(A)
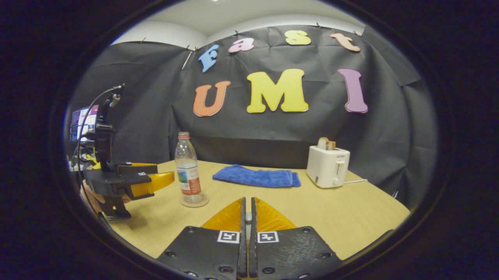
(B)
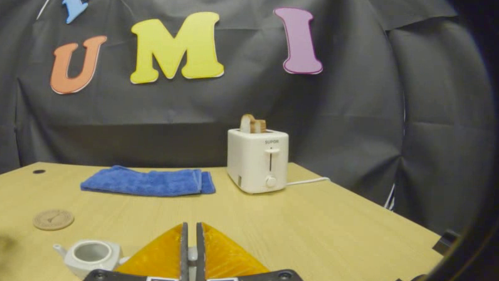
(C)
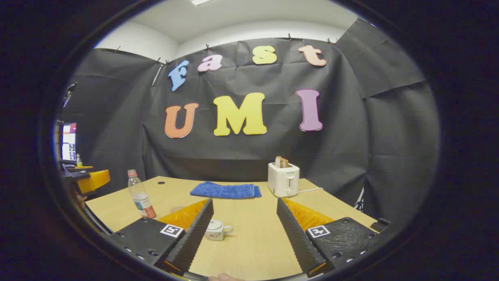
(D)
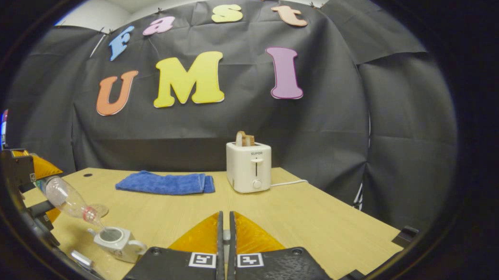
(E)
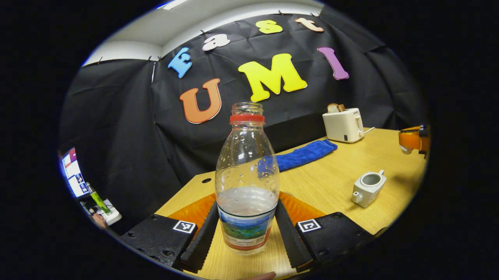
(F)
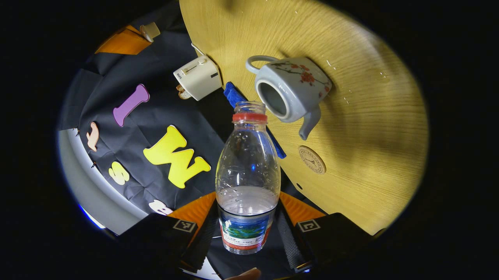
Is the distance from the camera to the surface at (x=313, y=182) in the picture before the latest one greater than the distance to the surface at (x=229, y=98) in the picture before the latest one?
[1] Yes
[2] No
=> 2
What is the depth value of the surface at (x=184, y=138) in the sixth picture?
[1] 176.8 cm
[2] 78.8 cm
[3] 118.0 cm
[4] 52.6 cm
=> 4
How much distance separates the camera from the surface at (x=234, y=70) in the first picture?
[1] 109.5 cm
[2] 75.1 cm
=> 2
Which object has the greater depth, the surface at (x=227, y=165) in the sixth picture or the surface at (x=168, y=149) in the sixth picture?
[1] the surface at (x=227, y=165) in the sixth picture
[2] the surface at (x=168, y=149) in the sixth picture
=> 2
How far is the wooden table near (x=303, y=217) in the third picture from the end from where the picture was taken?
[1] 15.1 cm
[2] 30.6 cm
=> 2
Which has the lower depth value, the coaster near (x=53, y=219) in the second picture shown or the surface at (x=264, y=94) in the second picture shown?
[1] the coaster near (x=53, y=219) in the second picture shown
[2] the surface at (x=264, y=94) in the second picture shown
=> 1
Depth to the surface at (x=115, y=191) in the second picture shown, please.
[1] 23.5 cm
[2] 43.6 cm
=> 2
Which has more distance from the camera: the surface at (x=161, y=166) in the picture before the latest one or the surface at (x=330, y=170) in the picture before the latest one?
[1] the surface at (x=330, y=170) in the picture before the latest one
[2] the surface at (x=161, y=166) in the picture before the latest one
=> 2
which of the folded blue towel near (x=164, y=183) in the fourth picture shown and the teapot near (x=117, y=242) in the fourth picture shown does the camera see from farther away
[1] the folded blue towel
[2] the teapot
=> 1
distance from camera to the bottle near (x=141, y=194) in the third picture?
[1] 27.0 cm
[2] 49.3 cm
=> 1
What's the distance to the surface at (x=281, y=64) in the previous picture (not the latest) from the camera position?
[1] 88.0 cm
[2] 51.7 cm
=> 2
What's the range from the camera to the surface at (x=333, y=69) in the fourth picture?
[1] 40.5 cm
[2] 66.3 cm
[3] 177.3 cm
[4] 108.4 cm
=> 2
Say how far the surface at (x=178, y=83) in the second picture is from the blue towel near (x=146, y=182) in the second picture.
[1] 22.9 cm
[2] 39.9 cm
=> 2
